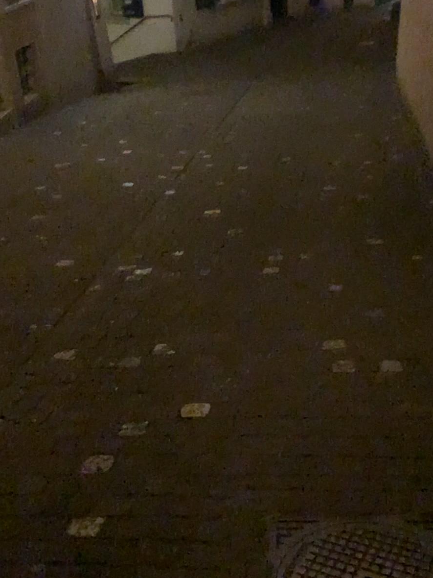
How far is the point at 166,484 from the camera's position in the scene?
244 cm

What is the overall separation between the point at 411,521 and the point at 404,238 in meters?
2.46

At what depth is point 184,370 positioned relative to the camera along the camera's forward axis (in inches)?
125

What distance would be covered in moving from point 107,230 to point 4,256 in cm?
68

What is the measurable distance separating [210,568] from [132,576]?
200 millimetres

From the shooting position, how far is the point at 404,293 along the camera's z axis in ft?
12.1

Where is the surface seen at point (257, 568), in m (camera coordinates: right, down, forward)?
(0.11, 0.71, 2.06)

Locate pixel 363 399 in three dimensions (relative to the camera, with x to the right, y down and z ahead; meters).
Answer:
(0.53, 0.39, 2.81)

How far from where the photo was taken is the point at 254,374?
3.07m

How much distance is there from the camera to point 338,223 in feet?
15.7

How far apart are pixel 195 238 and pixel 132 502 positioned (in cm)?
259

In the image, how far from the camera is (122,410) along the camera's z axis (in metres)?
2.90

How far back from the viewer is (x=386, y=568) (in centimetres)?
202

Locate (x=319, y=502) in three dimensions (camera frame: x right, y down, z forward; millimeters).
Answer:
(299, 611, 2290)

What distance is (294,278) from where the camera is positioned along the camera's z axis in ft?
13.2

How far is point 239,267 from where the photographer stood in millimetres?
4241
